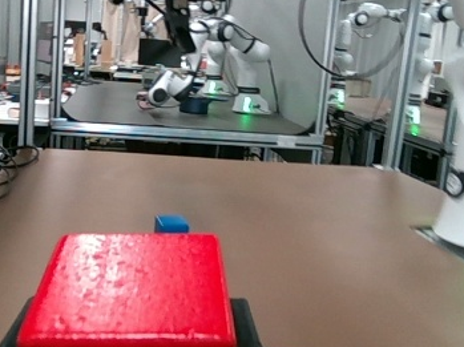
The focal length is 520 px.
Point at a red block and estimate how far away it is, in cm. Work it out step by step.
Position in the image: (128, 337)
Edge pixels: (19, 338), (234, 338)
Apparent span = 234 - 19 = 215 px
Real span: about 4.9 cm
Depth = focal length * real span / apparent span = 520 * 4.9 / 215 = 11.9 cm
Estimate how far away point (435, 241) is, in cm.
102.6
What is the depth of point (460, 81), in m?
1.00
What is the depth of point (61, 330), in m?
0.12
